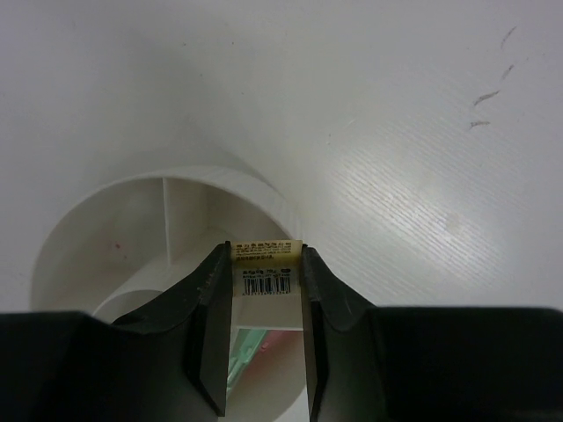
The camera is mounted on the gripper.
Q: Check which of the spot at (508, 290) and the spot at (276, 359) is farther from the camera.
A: the spot at (508, 290)
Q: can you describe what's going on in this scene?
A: a dark two-fingered gripper is holding a small light-coloured item with dark markings over a round white container with dividers inside. there's something green and something pinkish-red in the container. it all sits on a pale surface with a few dark scuff marks.
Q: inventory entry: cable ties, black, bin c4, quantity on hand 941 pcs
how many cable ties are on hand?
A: there are 941 pcs of cable ties on hand.
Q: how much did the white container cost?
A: can't tell from a photo
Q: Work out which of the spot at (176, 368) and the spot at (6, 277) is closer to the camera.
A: the spot at (176, 368)
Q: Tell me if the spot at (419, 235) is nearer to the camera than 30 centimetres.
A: yes
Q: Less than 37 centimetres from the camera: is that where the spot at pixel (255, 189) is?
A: yes
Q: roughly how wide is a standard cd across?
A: a standard cd is about 12 centimetres across.
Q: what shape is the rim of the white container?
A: round
